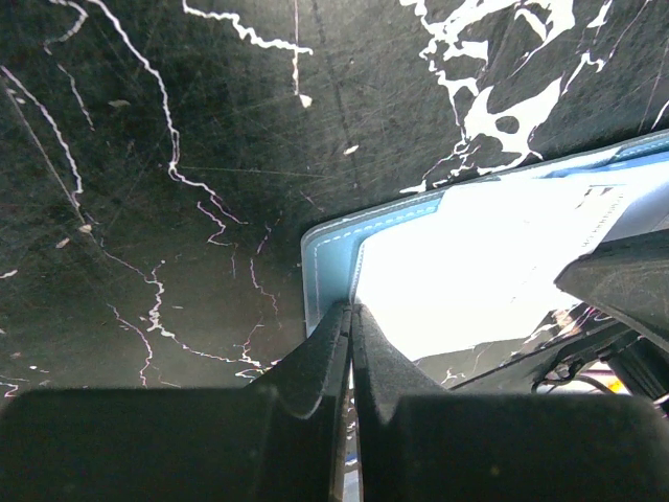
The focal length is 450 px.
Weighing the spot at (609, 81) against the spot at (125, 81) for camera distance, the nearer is the spot at (125, 81).
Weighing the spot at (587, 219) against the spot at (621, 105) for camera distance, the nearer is the spot at (621, 105).
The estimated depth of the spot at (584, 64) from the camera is 10.4 centimetres.
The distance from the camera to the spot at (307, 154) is 9.4 centimetres.
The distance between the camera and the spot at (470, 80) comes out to 9.5 centimetres.
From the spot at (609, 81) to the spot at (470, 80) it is 4.7 centimetres.
